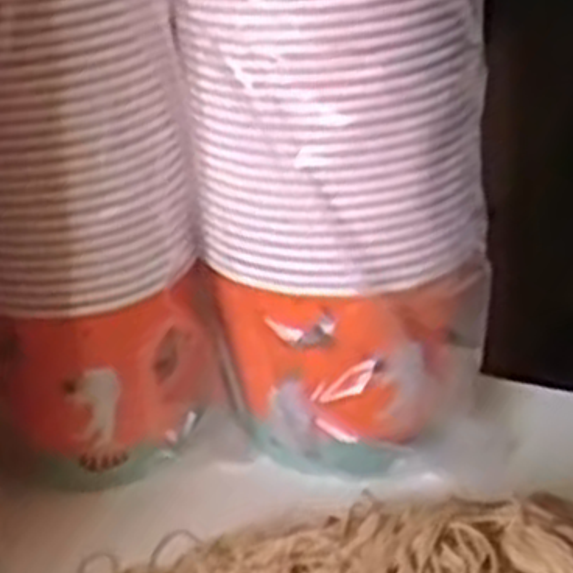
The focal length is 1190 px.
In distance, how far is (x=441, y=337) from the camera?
720 millimetres

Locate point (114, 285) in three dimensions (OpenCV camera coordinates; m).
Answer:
(-0.096, 0.000, 0.661)

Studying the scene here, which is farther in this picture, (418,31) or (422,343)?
(422,343)

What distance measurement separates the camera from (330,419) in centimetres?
69.3

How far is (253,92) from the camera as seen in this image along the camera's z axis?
61.9 centimetres

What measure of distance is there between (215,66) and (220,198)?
84 millimetres

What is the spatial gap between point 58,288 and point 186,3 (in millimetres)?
171

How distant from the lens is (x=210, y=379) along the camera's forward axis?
73.8 cm

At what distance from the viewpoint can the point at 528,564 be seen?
1.784 feet

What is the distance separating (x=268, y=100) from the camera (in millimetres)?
619

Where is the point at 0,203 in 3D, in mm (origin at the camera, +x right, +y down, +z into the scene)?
(-154, -45, 632)

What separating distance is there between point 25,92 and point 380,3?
18.8 cm

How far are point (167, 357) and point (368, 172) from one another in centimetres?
16.3

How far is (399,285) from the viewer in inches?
26.78

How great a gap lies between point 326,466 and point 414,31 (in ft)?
0.872

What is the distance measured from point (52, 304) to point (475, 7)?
0.282 meters

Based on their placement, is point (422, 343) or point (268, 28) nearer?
point (268, 28)

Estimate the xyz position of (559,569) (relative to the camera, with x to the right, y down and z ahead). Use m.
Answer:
(0.117, 0.121, 0.537)

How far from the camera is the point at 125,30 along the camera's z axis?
0.609 m

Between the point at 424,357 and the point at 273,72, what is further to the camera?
the point at 424,357

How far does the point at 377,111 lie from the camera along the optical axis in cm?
63.0
